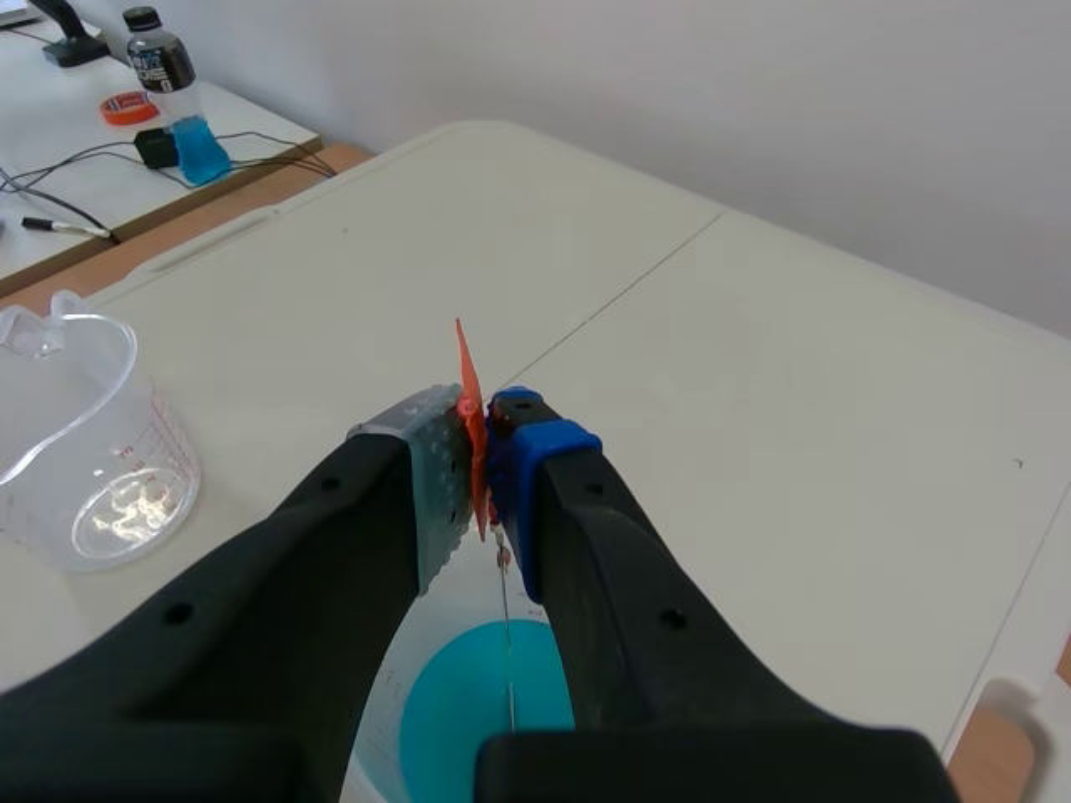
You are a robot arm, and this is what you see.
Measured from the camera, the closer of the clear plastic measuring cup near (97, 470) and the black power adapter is the clear plastic measuring cup.
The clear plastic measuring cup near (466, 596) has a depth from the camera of two hundred ninety millimetres.
